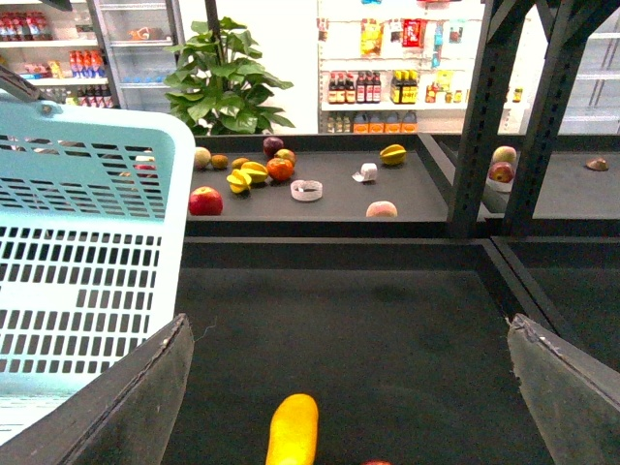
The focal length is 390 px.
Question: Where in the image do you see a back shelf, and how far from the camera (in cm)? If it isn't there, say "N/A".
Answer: (329, 208), 109 cm

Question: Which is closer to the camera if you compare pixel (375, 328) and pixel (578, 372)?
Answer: Pixel (578, 372)

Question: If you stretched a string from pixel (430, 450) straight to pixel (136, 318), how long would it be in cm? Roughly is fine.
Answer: 41 cm

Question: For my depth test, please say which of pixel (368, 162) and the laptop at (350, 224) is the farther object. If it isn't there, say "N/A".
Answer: N/A

